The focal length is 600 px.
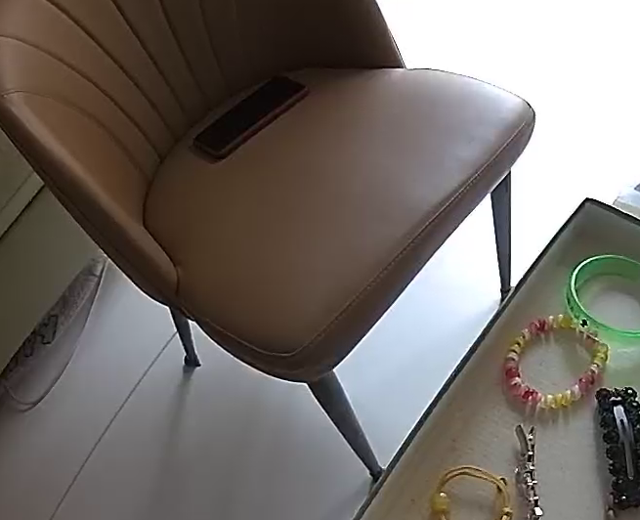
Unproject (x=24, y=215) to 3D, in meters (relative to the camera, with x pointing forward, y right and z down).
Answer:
(1.112, -0.592, -0.126)

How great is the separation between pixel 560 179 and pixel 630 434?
1.029m

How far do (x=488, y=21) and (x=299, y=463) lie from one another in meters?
1.402

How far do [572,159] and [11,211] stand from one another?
1176mm

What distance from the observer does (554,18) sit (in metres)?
1.671

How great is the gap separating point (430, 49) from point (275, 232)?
1.186m

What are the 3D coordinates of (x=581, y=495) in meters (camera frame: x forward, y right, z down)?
(0.309, 0.152, 0.135)

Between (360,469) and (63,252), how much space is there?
775 mm

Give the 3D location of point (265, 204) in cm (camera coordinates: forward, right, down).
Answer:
(72.4, -6.7, -6.7)

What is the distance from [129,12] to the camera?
78.6cm

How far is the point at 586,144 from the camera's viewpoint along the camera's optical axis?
129.8 centimetres

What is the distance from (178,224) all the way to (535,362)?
515 mm

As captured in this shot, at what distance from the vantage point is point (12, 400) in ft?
4.159

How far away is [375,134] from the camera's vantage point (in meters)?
0.757

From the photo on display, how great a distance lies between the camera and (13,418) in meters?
1.235

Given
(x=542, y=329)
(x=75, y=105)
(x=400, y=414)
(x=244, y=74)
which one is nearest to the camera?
(x=542, y=329)

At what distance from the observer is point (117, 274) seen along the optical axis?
4.582ft

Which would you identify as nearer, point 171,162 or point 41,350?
point 171,162

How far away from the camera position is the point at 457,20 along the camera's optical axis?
5.741ft

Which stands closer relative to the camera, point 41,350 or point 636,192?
point 636,192

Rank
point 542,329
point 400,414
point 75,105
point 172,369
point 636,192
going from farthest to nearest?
point 172,369 → point 400,414 → point 75,105 → point 636,192 → point 542,329

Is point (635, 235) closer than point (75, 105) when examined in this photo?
Yes

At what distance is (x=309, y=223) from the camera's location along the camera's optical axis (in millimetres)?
685
